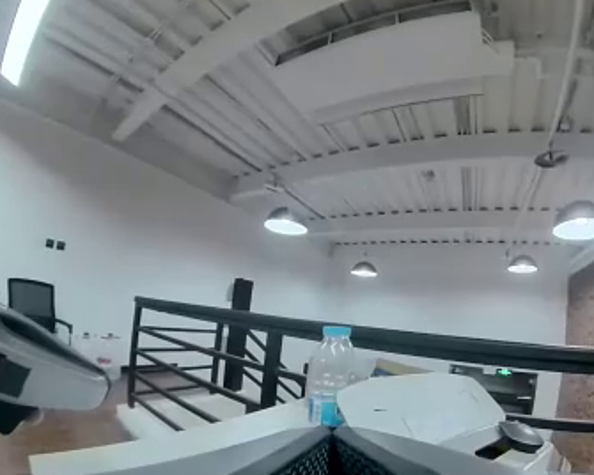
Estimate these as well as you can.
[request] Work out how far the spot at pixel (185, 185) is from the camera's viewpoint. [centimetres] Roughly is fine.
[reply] It's roughly 393 cm from the lens.
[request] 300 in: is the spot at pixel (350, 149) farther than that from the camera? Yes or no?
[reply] no
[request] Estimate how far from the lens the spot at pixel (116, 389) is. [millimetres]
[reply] 2301 mm.
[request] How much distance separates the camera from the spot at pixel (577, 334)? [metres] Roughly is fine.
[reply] 3.06 m, roughly.
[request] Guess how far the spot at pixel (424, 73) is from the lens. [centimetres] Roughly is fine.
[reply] 165 cm.
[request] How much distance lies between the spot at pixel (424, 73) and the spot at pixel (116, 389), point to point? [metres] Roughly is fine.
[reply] It's about 3.93 m.
